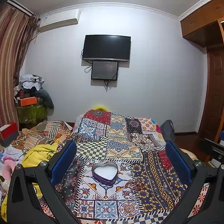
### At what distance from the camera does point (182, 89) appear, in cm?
156.9 centimetres

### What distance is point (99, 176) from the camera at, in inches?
12.1 inches

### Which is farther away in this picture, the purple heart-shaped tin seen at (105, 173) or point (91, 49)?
point (91, 49)

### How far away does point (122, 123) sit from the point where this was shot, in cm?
90.8 centimetres

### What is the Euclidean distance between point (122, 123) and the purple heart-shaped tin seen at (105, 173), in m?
0.598 metres

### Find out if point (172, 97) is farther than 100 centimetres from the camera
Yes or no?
yes

